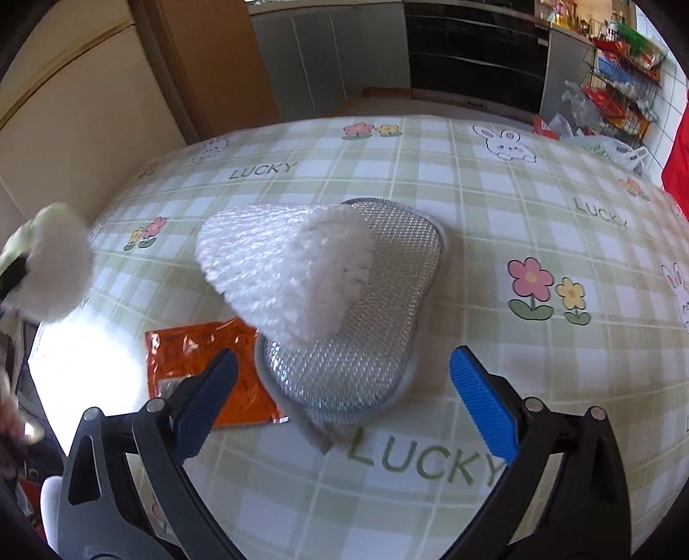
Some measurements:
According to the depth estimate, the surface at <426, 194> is 0.227 meters from the camera.
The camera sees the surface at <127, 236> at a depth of 0.287 meters.
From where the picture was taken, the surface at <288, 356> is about 0.138 meters away.
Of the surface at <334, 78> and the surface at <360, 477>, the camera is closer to the surface at <360, 477>.
